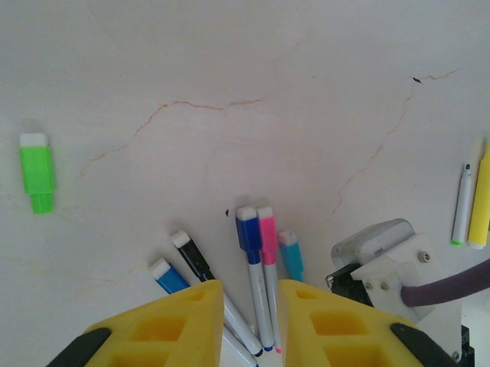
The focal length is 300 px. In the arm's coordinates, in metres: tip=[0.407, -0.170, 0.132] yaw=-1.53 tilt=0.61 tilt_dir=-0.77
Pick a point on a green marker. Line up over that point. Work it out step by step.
Green marker: pixel (36, 160)
Where the gripper would land: (173, 233)
Error right in the picture ≈ -0.070 m
Error up in the picture ≈ 0.047 m
Picture right, in the arm's axes = (cos(yaw), sin(yaw)) = (cos(-1.53), sin(-1.53)) = (0.041, -0.999)
Picture up, in the arm's axes = (-sin(yaw), cos(yaw)) = (0.999, 0.041)
Move = error right × picture right + error up × picture up = -0.070 × (0.041, -0.999) + 0.047 × (0.999, 0.041) = (0.044, 0.072) m
Target = tip + move = (0.407, -0.170) + (0.044, 0.072) = (0.451, -0.098) m
Length of the move = √(0.044² + 0.072²) = 0.084 m
Lined up before moving (within 0.02 m)? 0.084 ≥ 0.02, so no
